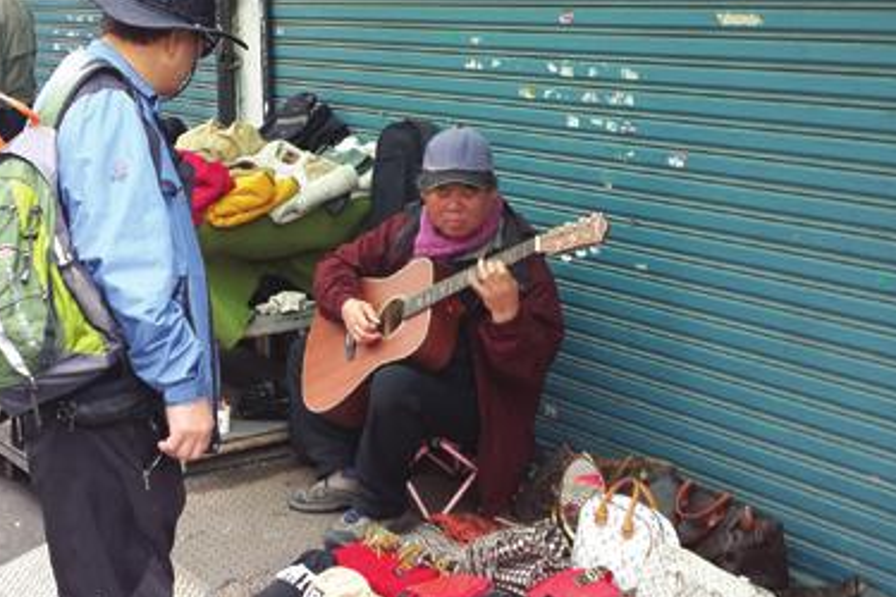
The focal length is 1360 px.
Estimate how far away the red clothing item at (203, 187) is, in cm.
512.5
